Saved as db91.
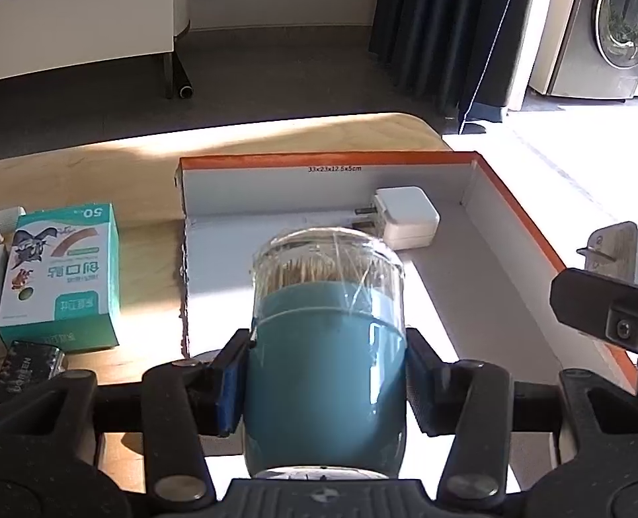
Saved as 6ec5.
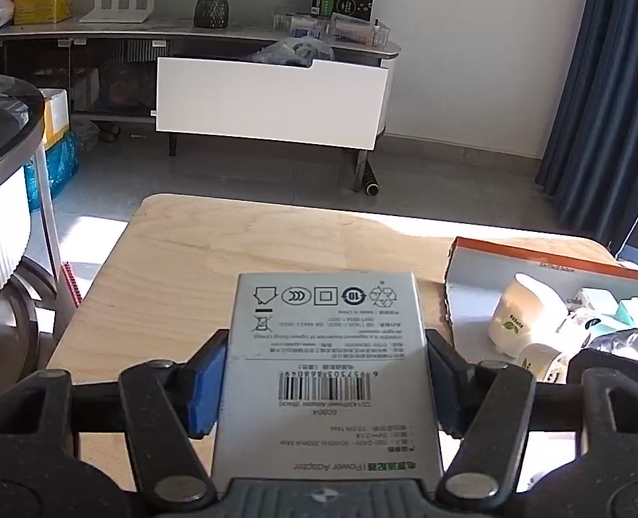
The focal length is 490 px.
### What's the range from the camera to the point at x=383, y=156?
152.0 centimetres

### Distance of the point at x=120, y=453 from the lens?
23.4 centimetres

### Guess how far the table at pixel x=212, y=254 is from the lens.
40.0 centimetres

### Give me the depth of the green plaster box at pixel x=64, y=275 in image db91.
22.2 centimetres

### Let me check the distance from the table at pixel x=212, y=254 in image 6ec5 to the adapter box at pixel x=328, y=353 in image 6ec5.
29.5 centimetres

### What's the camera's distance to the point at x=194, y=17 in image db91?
125.3 centimetres

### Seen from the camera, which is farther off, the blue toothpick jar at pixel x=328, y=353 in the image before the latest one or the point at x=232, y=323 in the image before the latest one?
The point at x=232, y=323 in the image before the latest one

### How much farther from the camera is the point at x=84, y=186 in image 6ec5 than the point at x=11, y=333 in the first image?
95.3 centimetres

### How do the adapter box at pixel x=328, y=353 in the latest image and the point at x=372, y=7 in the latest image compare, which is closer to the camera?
The adapter box at pixel x=328, y=353 in the latest image

